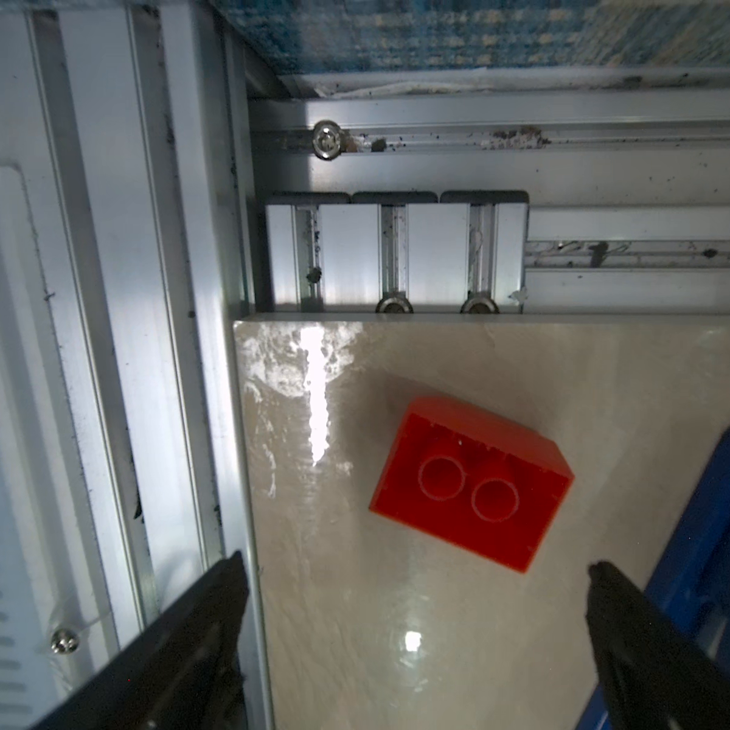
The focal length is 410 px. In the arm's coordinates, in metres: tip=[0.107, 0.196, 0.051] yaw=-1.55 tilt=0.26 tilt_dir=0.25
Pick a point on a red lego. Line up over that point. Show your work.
Red lego: at (475, 480)
Where the gripper would land: (414, 532)
Offset right in the image ≈ 0.016 m
Offset up in the image ≈ 0.014 m
Image right, in the arm's axes = (cos(yaw), sin(yaw)) = (cos(-1.55), sin(-1.55)) = (0.021, -1.000)
Image up, in the arm's axes = (-sin(yaw), cos(yaw)) = (1.000, 0.021)
Move = offset right × image right + offset up × image up = 0.016 × (0.021, -1.000) + 0.014 × (1.000, 0.021) = (0.014, -0.016) m
Target = tip + move = (0.107, 0.196) + (0.014, -0.016) = (0.121, 0.180) m
Length of the move = √(0.014² + (-0.016)²) = 0.021 m
Lined up before moving (within 0.02 m)? 0.021 ≥ 0.02, so no
